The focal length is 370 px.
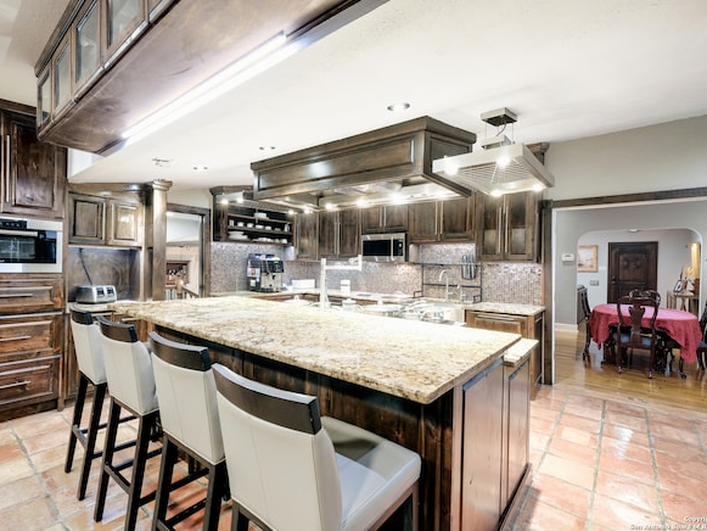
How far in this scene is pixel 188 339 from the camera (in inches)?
91.4

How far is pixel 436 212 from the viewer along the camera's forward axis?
15.5ft

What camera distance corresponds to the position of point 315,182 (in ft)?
8.55

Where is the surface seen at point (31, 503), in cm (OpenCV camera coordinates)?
(-181, 133, 203)

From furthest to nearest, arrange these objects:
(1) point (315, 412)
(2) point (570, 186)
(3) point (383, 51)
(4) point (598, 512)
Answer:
(2) point (570, 186) → (4) point (598, 512) → (3) point (383, 51) → (1) point (315, 412)

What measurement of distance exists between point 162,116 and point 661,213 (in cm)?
824

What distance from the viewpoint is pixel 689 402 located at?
3635 mm

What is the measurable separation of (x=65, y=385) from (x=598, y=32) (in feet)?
15.0

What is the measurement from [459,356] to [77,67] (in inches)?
86.6

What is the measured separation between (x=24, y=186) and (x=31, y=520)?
262 cm

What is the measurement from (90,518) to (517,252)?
412 centimetres

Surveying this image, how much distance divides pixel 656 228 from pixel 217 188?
7699 millimetres

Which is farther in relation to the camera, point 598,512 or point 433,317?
point 433,317

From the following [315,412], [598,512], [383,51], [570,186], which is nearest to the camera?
[315,412]

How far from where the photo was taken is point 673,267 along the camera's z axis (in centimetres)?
849

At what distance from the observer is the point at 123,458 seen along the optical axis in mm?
2492

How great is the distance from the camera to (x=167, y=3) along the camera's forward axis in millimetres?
1146

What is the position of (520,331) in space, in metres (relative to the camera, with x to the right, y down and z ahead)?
(1.68, 0.67, 3.75)

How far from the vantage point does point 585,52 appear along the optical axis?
1783mm

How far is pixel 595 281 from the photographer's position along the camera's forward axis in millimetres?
9035

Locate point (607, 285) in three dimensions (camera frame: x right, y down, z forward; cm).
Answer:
(614, 49, 901)

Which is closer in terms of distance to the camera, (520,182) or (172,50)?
(172,50)

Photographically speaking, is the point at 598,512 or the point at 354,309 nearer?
the point at 598,512
